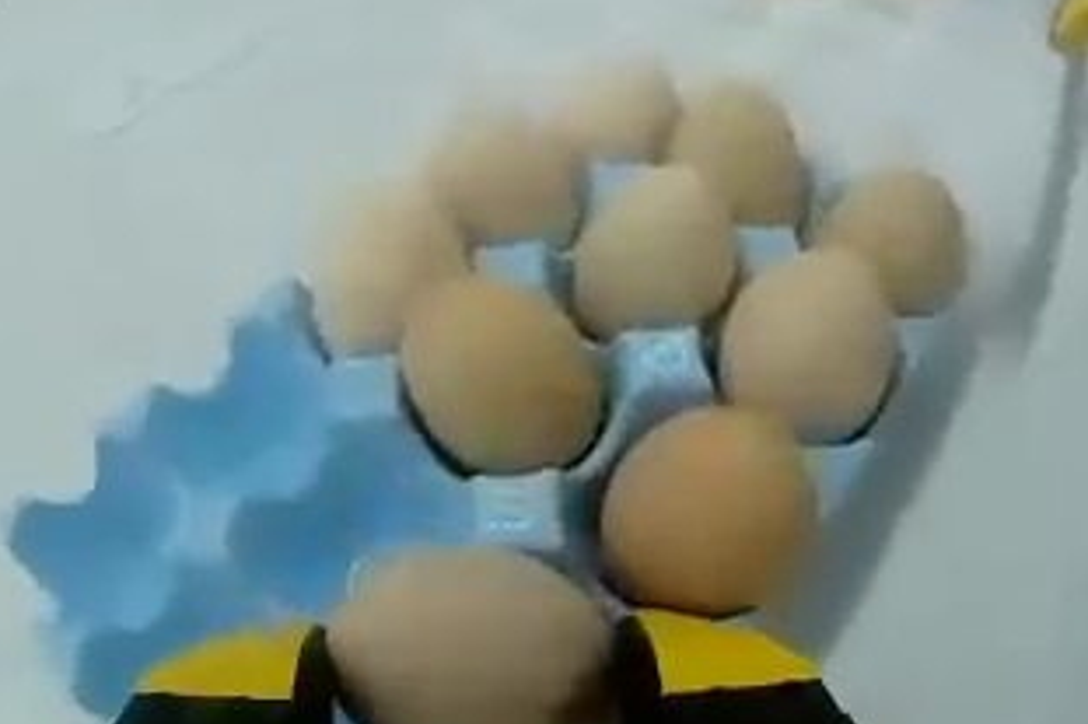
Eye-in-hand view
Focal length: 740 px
Q1. Express, in the camera's frame, the shift needed to bring the brown egg seen at (505, 386) to the location of the tan egg seen at (474, 652): left/right, up/down, forward/back.
A1. Left by 0.8cm; down by 3.2cm; back by 5.6cm

Q2. I'm trying to figure out the layout here. Is the blue egg tray seen at (239, 501) on the left or the right of the brown egg seen at (505, 386) in the photo?
A2. Left

Q3. is the blue egg tray seen at (239, 501) closer to the camera than the tan egg seen at (474, 652) or farther? one word please
A3. Farther

Q4. For the blue egg tray seen at (239, 501) to reach the brown egg seen at (505, 386), which vertical direction in the image does it need to move?
A4. Up

Q5. Based on the image, is the brown egg seen at (505, 386) less than 7.5cm across?
A5. Yes

